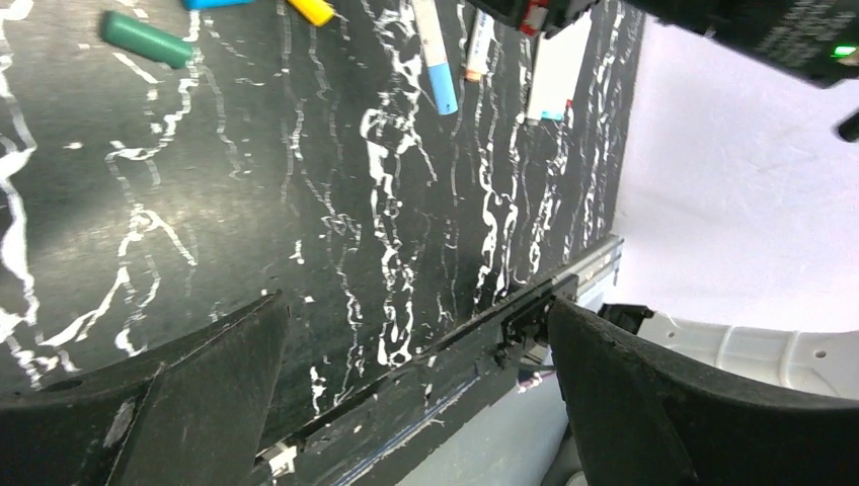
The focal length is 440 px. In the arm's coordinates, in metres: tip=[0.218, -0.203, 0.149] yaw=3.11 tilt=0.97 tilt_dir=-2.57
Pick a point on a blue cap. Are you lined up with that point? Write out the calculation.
Blue cap: at (440, 71)
Spot straight below the gripper: (222, 221)
Gap right in the picture ≈ 0.173 m
Gap up in the picture ≈ 0.072 m
Picture right, in the arm's axes = (cos(yaw), sin(yaw)) = (cos(3.11), sin(3.11)) = (-1.000, 0.032)
Picture up, in the arm's axes = (-sin(yaw), cos(yaw)) = (-0.032, -1.000)
Move = gap right × picture right + gap up × picture up = 0.173 × (-1.000, 0.032) + 0.072 × (-0.032, -1.000) = (-0.175, -0.066) m
New position = tip + move = (0.218, -0.203) + (-0.175, -0.066) = (0.043, -0.269) m
Distance to move = √((-0.175)² + (-0.066)²) = 0.187 m
Lined up (within 0.02 m)? 0.187 ≥ 0.02, so no
